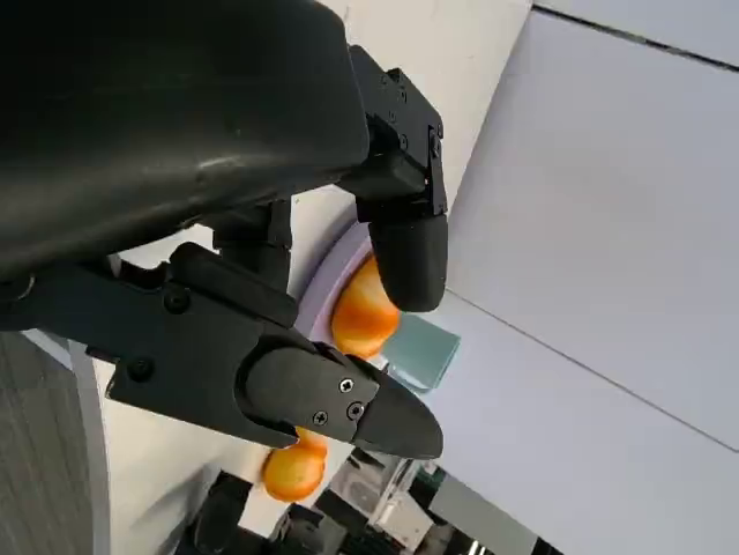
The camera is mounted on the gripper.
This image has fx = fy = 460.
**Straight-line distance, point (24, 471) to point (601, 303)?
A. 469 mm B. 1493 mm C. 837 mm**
B

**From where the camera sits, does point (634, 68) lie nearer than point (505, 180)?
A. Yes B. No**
A

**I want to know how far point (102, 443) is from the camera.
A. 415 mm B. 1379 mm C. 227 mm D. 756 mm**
C

